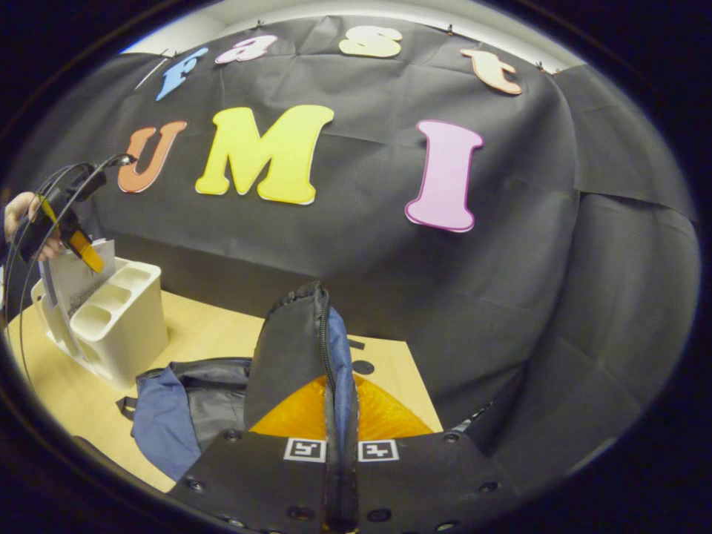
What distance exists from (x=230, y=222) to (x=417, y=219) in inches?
17.96

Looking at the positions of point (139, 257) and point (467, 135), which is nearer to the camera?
point (467, 135)

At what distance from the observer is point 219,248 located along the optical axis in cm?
57.0

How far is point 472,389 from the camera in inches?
23.98

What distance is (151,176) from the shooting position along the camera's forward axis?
1.728 ft

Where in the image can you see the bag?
(295,348)

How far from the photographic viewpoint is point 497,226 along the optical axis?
0.512 meters

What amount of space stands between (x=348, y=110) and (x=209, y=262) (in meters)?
0.579

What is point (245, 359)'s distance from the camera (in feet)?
1.379

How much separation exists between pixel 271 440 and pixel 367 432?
1.50 inches

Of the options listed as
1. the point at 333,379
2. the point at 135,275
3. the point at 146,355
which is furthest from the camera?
the point at 135,275

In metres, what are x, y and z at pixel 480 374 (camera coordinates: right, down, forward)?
(0.381, 0.347, 0.593)

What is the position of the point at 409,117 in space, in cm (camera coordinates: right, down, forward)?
(14.0, -42.2, 48.8)

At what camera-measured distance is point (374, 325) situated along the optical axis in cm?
63.1

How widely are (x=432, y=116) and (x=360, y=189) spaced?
0.987ft

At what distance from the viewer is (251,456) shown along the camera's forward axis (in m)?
0.048

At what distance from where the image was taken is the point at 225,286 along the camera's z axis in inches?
23.59
